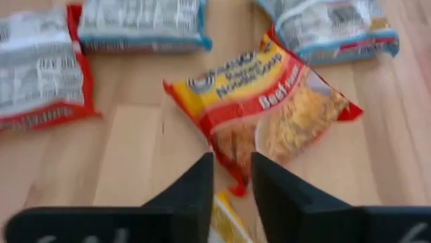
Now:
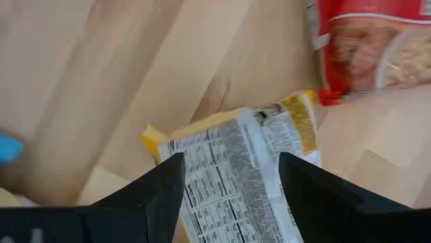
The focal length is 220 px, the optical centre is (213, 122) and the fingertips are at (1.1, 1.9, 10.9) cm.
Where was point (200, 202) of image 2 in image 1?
out of view
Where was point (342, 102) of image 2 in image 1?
[251, 189]
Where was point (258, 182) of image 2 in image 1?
out of view
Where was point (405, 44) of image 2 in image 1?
[268, 128]
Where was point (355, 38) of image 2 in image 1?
[230, 139]
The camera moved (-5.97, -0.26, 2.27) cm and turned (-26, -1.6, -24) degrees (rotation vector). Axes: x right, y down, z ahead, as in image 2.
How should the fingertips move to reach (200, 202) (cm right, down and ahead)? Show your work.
In image 1: out of view, so can't triangulate
Depth by eye ≈ 12.1 cm
Right of the camera = (x − centre x) × depth / focal length = (200 − 213) × 12.1 / 220 = -0.7 cm
Down from the camera = (y − centre y) × depth / focal length = (202 − 122) × 12.1 / 220 = 4.4 cm
Offset = (right, down, depth) − fingertips = (-0.7, 4.4, 12.1) − (1.1, 1.9, 10.9) = (-1.8, 2.5, 1.2) cm
Would closing now pinch that exact spot? no
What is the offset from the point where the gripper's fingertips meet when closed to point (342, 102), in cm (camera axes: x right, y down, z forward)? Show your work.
In image 1: (251, 189)
Lens distortion: small
Corrected for the turn = (251, 189) rotated by (26, 1.6, 24) degrees = (246, 100)
Parallax in x = 246 − 342 = -96 px
Pixels from centre = 246 − 213 = 33 px
Depth = (focal length × move right − pixels from centre × move ahead) / parallax = (220 × (-5.97) − 33 × 2.27) / (-96) = (-1313.4 − 74.91) / (-96) = -1388.31 / (-96) = 14.5 cm
Right of the camera = (x − centre x) × depth / focal length = (342 − 213) × 14.5 / 220 = 8.5 cm
Down from the camera = (y − centre y) × depth / focal length = (102 − 122) × 14.5 / 220 = -1.3 cm
Offset = (right, down, depth) − fingertips = (8.5, -1.3, 14.5) − (1.1, 1.9, 10.9) = (7.4, -3.2, 3.6) cm
Would closing now pinch that exact spot? no
